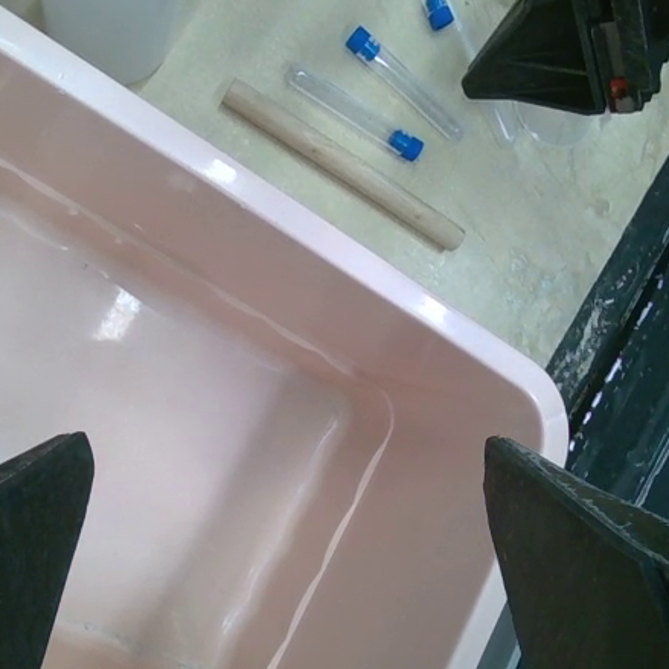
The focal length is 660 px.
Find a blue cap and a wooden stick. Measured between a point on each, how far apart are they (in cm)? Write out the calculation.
Blue cap: pixel (360, 44), depth: about 35.8 cm
Wooden stick: pixel (249, 102), depth: about 33.6 cm
Offset in the image plane: about 7.1 cm
Depth offset = 35.8 - 33.6 = 2.2 cm
Distance = sqrt(offset in the image plane^2 + depth offset^2) = sqrt(7.1^2 + 2.2^2) = 7.4 cm
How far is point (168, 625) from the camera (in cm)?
32.4
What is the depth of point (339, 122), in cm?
36.2
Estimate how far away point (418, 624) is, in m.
0.24
